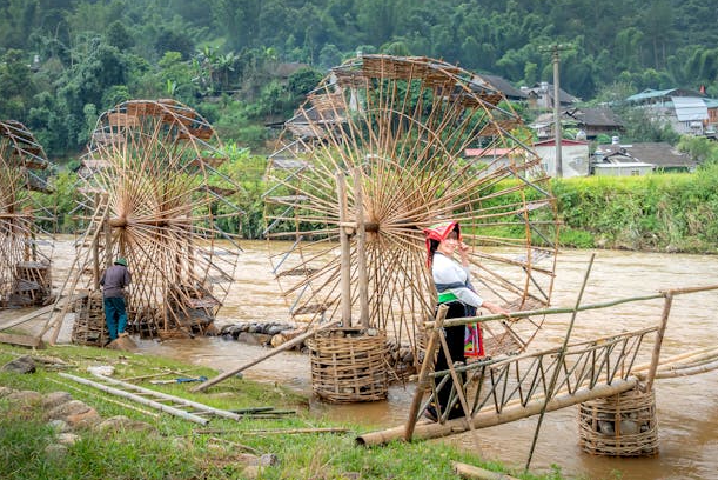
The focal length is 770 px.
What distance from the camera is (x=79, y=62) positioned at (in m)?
63.5

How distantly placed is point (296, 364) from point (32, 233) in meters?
8.08

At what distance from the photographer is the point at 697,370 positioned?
7.96 metres

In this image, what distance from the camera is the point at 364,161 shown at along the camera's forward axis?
1002 cm

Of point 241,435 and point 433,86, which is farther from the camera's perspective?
point 433,86

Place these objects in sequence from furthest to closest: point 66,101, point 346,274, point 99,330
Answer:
1. point 66,101
2. point 99,330
3. point 346,274

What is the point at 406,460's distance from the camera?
17.5 ft

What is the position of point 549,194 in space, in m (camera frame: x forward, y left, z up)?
(9.39, -2.33, 0.55)

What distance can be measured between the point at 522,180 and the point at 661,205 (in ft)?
63.3

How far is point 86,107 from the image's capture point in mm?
53990

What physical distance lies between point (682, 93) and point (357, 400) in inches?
2501

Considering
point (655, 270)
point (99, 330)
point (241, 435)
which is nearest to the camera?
point (241, 435)

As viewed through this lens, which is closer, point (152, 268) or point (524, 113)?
point (152, 268)

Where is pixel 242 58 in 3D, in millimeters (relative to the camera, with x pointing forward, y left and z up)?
(67543, 10150, 15855)

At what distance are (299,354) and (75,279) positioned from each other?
3.49m

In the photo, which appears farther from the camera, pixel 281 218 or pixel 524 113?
pixel 524 113

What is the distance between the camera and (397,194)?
9374 millimetres

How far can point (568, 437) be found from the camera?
774 centimetres

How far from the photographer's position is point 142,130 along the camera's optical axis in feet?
45.2

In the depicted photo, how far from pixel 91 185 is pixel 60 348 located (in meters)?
4.67

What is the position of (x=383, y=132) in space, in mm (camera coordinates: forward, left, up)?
(9808, -314, 1367)

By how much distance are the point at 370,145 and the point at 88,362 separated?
4.34 meters

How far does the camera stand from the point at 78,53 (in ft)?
219
